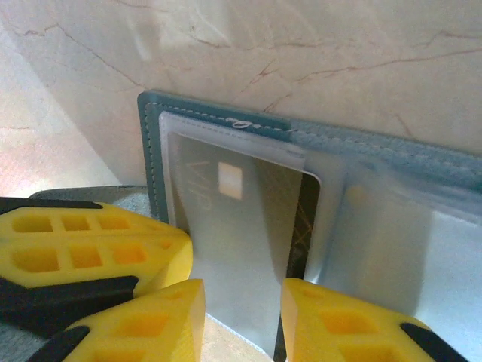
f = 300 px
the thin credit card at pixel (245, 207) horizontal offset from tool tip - right: 0.1 cm
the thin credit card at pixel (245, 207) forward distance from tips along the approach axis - 1.4 cm
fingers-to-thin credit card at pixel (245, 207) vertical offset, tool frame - up: 2.3 cm
